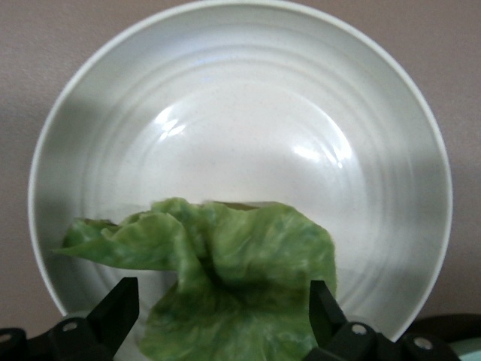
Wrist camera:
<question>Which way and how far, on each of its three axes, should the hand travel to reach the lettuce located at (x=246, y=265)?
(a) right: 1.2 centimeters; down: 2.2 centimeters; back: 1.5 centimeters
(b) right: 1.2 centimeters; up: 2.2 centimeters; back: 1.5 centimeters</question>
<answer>b</answer>
